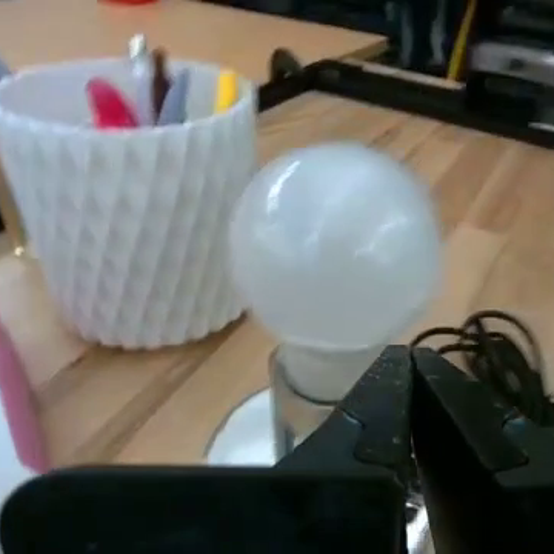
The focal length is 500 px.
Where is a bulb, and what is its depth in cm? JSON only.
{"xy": [334, 230], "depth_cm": 11.5}
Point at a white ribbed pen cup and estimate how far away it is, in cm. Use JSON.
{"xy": [125, 191], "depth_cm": 20.7}
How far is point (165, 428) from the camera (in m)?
0.23
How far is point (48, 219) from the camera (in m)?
0.22
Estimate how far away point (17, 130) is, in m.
0.19
